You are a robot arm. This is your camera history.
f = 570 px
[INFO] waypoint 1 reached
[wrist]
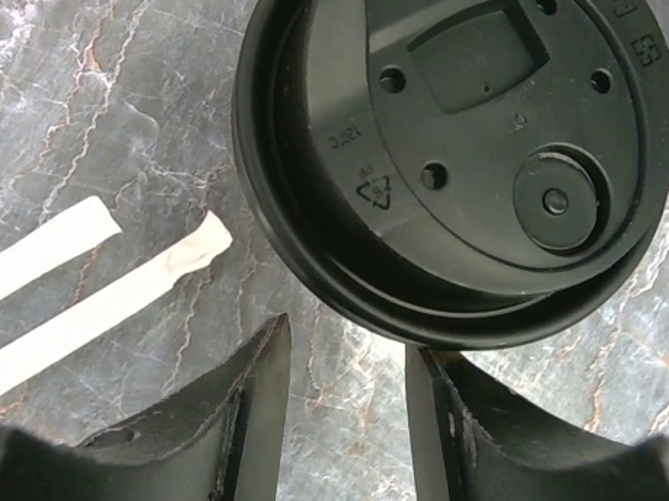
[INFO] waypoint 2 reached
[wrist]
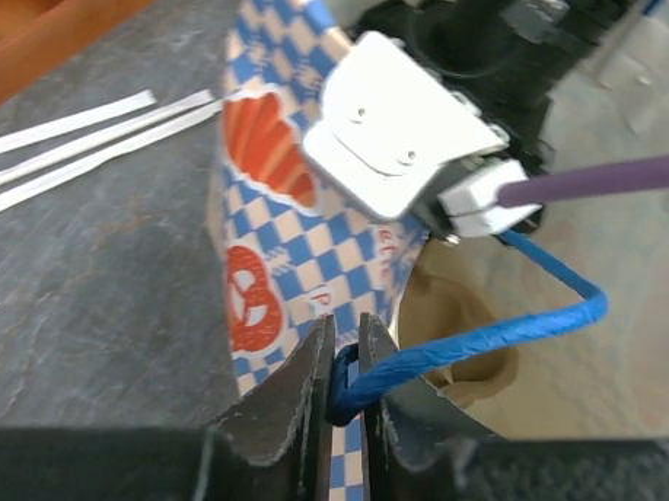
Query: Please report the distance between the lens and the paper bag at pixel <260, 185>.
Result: Somewhere near 25.7 centimeters.
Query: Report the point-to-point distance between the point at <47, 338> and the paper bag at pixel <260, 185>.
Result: Straight line: 23.0 centimeters.
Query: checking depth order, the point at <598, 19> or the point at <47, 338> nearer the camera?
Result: The closer one is the point at <598, 19>.
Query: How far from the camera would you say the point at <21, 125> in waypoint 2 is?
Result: 45.2 centimeters or so.
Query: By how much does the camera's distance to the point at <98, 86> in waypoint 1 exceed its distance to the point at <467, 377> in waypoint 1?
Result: Just about 8.6 centimeters.
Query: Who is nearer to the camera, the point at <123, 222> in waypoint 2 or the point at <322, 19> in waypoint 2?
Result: The closer one is the point at <322, 19> in waypoint 2.
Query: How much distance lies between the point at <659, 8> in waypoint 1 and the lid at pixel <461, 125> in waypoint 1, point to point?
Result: 19.6 centimeters or so.
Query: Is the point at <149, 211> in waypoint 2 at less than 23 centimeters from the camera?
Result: no
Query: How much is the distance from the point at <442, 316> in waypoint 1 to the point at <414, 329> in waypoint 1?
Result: Approximately 0.6 centimeters.
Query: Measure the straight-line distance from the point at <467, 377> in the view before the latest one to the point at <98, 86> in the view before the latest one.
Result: My estimate is 15.1 centimeters.
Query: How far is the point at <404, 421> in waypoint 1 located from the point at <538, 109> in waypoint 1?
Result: It comes to 12.3 centimeters.
